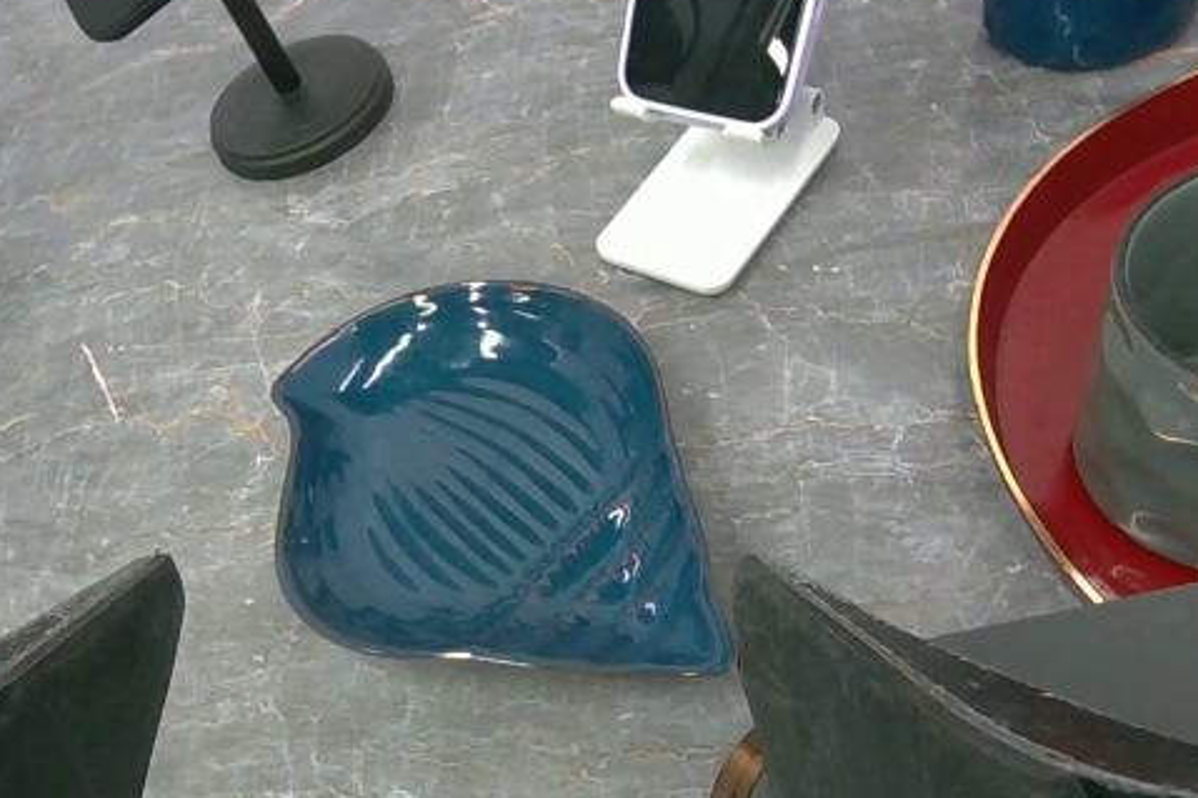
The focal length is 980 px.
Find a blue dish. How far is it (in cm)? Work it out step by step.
Location: (488, 506)
Edge pixels: (286, 477), (684, 477)
Apparent span = 684 - 286 = 398 px
True span: about 15.0 cm
Distance = focal length * true span / apparent span = 980 * 15.0 / 398 = 36.9 cm
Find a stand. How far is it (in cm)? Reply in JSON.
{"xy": [724, 191], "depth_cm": 42.5}
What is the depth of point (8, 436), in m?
0.491
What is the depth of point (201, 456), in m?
0.442
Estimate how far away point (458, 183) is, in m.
0.495
